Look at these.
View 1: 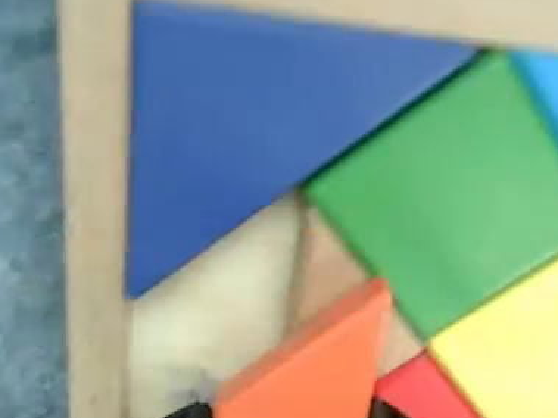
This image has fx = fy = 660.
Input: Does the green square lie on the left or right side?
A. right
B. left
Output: A
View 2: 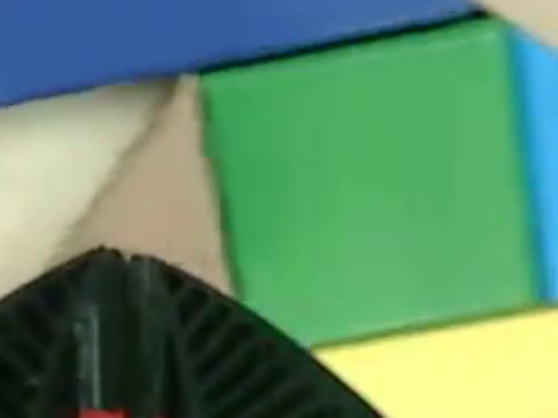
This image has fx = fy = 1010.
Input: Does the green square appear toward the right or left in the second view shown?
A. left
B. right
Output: B
